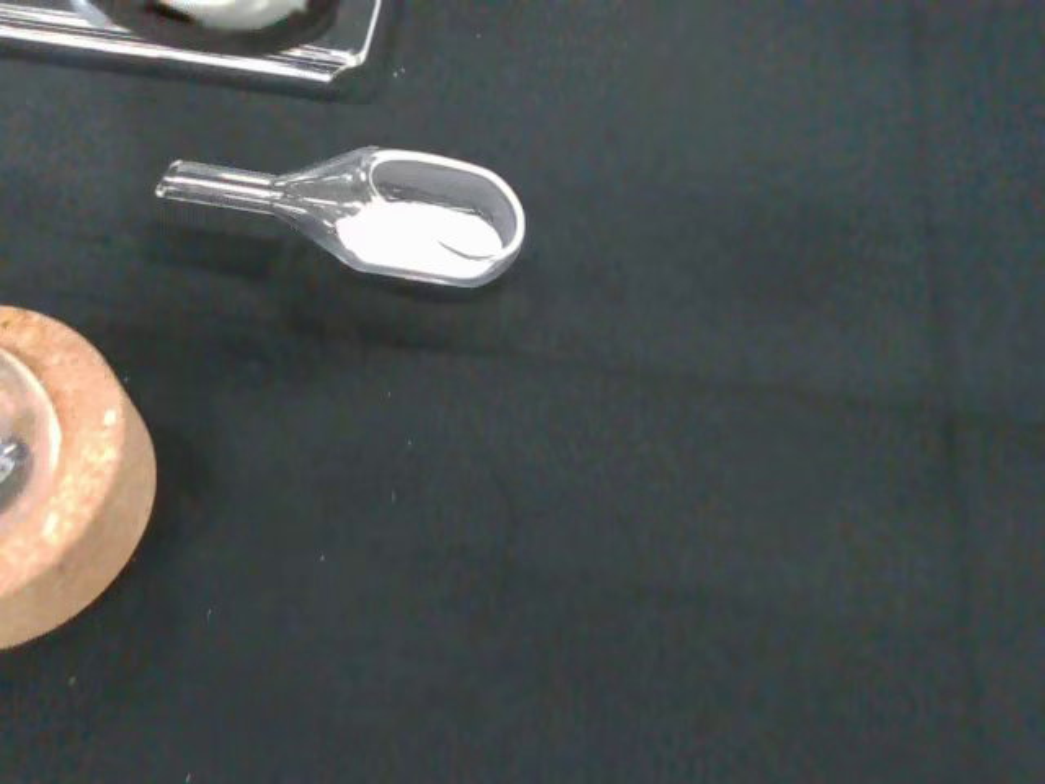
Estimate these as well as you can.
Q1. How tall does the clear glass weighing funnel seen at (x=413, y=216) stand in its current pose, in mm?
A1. 22 mm

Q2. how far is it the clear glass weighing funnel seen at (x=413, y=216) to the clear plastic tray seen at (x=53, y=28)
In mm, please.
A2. 140 mm

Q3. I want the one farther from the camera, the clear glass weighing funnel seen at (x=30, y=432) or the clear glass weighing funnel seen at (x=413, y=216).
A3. The clear glass weighing funnel seen at (x=413, y=216)

